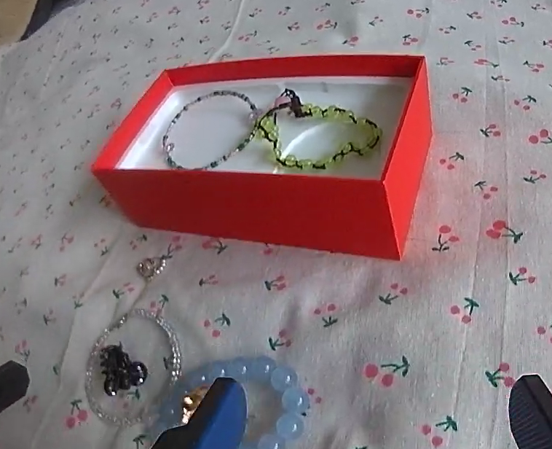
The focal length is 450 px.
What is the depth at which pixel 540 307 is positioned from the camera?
0.539 feet

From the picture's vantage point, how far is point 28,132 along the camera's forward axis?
1.495 feet

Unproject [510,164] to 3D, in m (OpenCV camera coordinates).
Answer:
(0.128, -0.036, 0.222)

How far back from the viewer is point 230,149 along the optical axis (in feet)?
0.81

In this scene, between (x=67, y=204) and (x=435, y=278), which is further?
(x=67, y=204)

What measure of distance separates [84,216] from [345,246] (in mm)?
197

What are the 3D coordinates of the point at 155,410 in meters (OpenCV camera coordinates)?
(-0.063, 0.088, 0.201)

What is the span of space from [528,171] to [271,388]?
0.572ft

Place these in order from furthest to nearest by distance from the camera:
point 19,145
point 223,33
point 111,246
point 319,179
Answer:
point 19,145, point 223,33, point 111,246, point 319,179

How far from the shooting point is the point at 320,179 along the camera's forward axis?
18.1 cm

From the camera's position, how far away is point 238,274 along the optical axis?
23.4cm

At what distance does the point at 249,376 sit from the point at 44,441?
5.15 inches

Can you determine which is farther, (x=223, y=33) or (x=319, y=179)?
(x=223, y=33)

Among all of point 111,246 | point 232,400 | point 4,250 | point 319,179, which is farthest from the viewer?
point 4,250

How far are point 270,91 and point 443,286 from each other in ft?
0.50

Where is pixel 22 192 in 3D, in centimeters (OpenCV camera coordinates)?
(-23.7, -3.4, 36.8)

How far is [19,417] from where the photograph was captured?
0.22 metres

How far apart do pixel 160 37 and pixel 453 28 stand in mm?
299

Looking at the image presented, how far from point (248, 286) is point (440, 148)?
133 mm

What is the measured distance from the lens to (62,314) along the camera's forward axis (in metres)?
0.26

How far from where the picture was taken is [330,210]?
197mm

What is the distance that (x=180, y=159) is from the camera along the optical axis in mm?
259

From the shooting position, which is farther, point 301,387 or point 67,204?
point 67,204
